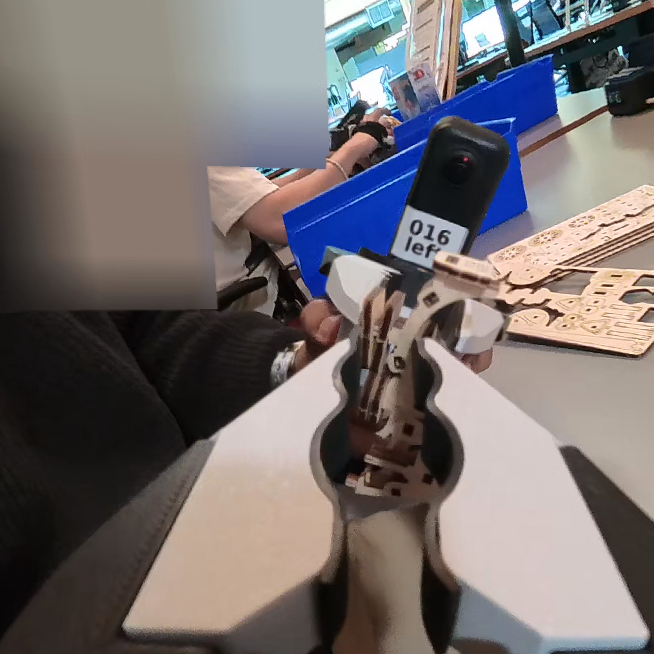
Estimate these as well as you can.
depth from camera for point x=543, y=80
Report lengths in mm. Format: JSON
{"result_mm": 1027}
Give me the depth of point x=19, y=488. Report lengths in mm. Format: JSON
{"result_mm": 218}
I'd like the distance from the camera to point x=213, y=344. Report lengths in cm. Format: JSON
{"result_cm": 37.7}
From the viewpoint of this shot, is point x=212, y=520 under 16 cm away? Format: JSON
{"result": true}
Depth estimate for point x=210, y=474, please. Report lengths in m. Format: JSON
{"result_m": 0.087}
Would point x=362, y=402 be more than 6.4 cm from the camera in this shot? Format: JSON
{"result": true}
